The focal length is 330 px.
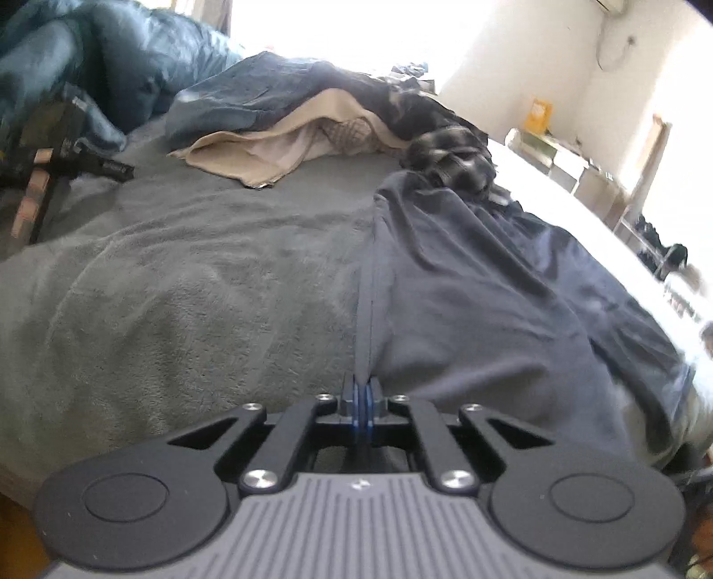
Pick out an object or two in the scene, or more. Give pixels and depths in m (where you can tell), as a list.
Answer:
- dark navy garment [481, 294]: 0.329 m
- plaid shirt [450, 156]: 0.536 m
- teal quilt [89, 76]
- grey blanket [187, 290]: 0.233 m

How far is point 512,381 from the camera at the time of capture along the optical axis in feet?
0.830

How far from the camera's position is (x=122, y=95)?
16.21 inches

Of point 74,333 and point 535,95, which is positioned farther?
point 535,95

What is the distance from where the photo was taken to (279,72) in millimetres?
518

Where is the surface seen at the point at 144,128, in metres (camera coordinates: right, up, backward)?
(-0.432, 0.360, -0.499)

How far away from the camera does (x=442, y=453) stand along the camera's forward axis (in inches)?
2.73

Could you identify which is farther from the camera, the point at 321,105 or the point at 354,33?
the point at 354,33

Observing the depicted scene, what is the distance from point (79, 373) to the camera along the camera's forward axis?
16.1cm

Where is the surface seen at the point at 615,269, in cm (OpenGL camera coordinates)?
(60.8, 8.9, -61.2)

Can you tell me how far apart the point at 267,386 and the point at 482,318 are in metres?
0.205

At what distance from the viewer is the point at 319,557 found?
4.1cm

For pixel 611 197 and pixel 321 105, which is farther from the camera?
pixel 611 197

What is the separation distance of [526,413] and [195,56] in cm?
93.2

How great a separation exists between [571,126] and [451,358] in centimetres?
290.3

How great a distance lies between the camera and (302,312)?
251mm

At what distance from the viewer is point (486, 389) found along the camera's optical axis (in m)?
0.241

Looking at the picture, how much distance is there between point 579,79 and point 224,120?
9.404 ft
